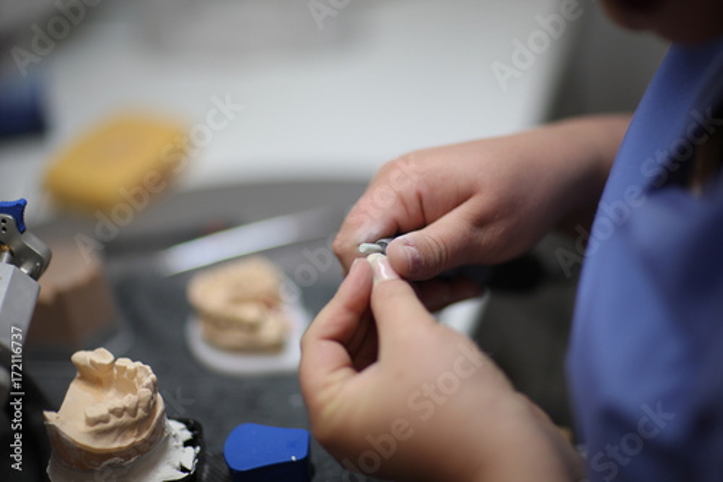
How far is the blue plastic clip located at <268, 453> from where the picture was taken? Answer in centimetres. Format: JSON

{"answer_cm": 50.3}

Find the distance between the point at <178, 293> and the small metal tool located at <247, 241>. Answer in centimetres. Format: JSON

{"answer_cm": 8.9}

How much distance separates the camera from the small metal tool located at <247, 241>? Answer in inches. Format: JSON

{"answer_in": 30.8}

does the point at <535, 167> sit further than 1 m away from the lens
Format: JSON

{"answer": false}

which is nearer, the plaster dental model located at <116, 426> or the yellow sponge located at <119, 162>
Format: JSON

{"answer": "plaster dental model"}

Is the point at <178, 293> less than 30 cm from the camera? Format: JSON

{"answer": false}

